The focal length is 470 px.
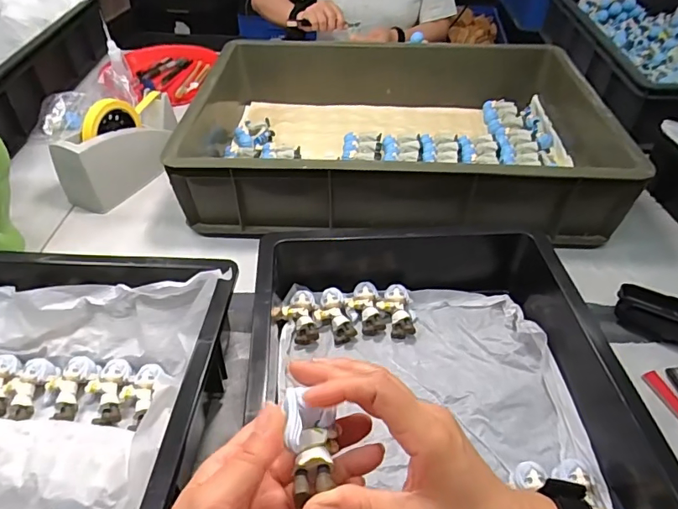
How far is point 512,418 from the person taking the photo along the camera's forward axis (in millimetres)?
451

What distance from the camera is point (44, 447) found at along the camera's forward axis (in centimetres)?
39.2

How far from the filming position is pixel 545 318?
1.695ft

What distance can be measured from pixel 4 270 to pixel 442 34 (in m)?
1.060

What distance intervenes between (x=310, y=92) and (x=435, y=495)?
0.773 metres

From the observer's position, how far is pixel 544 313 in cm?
51.8

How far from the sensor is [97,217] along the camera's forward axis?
678 mm

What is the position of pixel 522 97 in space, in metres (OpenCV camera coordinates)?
(0.328, -0.280, 0.847)

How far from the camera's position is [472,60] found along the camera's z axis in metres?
0.826

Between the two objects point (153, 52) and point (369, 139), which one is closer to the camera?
point (369, 139)

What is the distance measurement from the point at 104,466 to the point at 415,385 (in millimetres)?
285

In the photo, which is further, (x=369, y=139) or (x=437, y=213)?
(x=369, y=139)

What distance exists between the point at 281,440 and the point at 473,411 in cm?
26.8

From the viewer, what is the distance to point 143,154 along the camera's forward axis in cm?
69.5

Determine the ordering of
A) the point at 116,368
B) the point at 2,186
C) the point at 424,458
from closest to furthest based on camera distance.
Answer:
the point at 424,458
the point at 116,368
the point at 2,186

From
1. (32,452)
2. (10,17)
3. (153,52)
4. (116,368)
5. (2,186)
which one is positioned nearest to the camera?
(32,452)

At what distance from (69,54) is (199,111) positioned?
47.1 centimetres

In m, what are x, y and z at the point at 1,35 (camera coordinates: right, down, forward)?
(-0.620, -0.401, 0.867)

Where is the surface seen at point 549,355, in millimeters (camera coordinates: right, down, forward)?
(210, 101, 473)

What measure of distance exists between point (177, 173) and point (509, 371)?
17.41 inches

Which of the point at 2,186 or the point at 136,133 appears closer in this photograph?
the point at 2,186

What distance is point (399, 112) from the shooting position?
865 millimetres

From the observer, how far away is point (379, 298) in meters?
0.535
